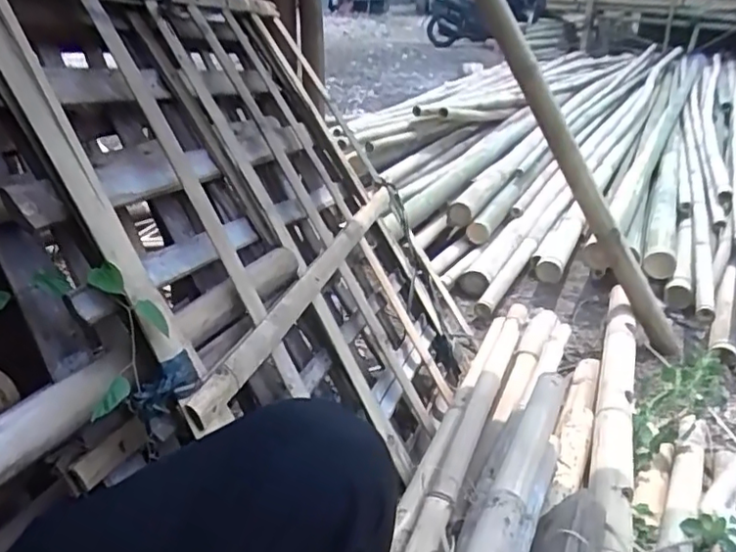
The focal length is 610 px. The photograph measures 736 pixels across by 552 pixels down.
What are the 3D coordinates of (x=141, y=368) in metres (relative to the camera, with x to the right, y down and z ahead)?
(-0.232, 0.095, 0.624)

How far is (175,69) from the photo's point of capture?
92.2cm

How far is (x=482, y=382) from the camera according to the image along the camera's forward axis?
1031 millimetres

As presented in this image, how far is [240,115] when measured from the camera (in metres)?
1.072

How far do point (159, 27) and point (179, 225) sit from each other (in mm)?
304

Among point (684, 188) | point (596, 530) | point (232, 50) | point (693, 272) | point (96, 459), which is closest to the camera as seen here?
point (96, 459)

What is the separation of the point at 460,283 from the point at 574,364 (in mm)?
475

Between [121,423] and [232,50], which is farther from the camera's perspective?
[232,50]

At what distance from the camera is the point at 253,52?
1.197 metres

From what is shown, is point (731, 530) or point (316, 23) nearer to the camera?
point (731, 530)

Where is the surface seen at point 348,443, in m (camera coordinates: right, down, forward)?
(-0.010, 0.092, 0.333)

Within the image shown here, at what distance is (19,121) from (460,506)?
2.404 ft

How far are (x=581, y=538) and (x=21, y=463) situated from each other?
683 mm

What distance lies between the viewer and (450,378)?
128.6 centimetres

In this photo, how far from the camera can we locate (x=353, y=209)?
1239 mm

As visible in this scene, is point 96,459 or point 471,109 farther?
point 471,109

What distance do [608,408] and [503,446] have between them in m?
0.305

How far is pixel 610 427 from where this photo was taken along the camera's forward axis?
3.662ft

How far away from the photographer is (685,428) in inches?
45.96

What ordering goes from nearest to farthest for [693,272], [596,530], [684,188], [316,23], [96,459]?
[96,459], [596,530], [316,23], [693,272], [684,188]

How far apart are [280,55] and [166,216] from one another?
0.584 meters

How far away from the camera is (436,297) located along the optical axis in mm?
1452

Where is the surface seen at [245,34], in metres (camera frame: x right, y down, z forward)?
(-0.245, -0.481, 1.213)
